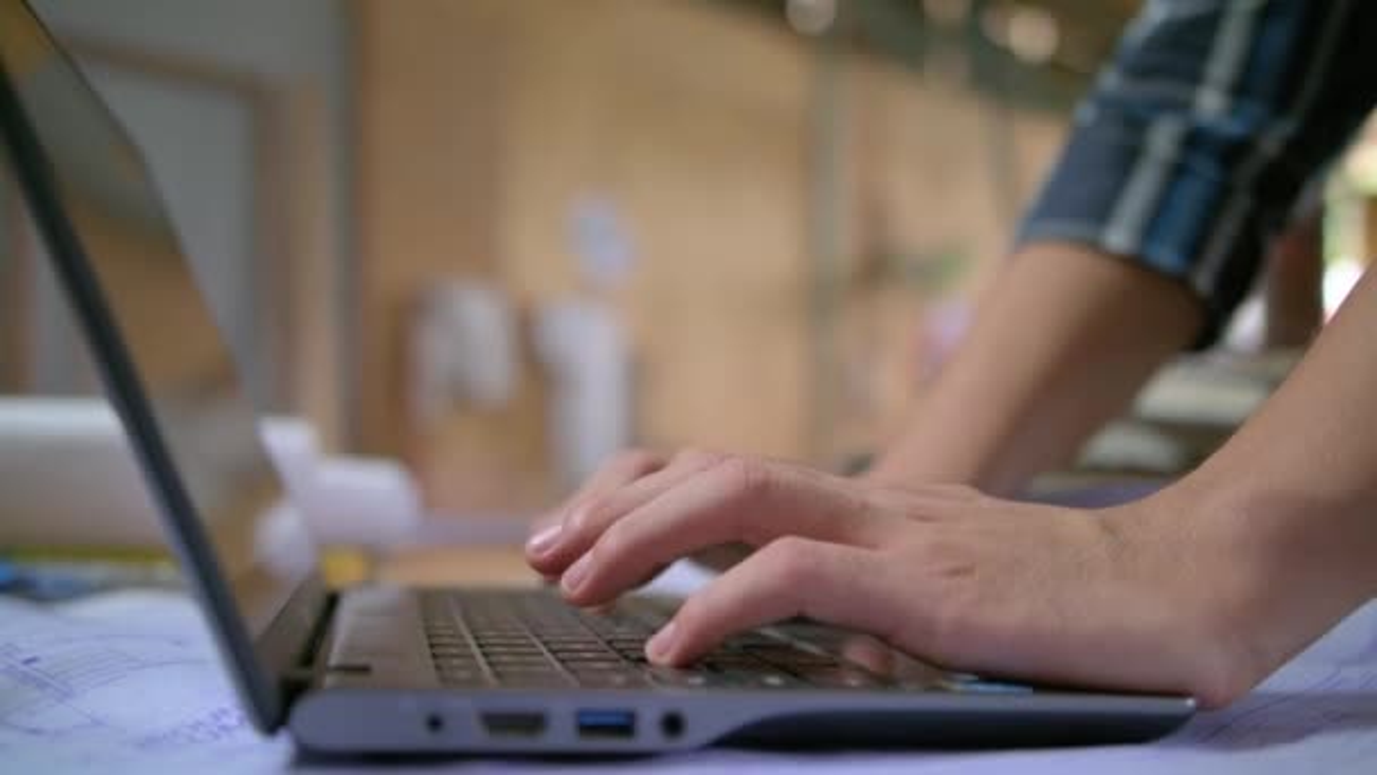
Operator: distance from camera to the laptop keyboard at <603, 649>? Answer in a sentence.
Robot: The image puts the laptop keyboard at <603, 649> at a depth of 49.2 cm.
